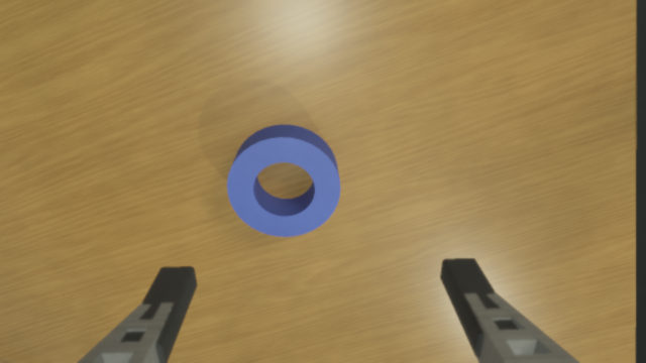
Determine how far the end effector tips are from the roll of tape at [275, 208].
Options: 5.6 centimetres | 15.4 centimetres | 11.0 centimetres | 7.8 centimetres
11.0 centimetres

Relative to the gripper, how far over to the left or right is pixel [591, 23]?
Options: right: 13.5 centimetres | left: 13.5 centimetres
right: 13.5 centimetres

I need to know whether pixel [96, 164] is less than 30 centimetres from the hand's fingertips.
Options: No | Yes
Yes

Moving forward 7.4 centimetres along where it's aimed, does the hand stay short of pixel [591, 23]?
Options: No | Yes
Yes

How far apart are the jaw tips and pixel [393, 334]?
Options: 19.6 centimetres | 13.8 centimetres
19.6 centimetres

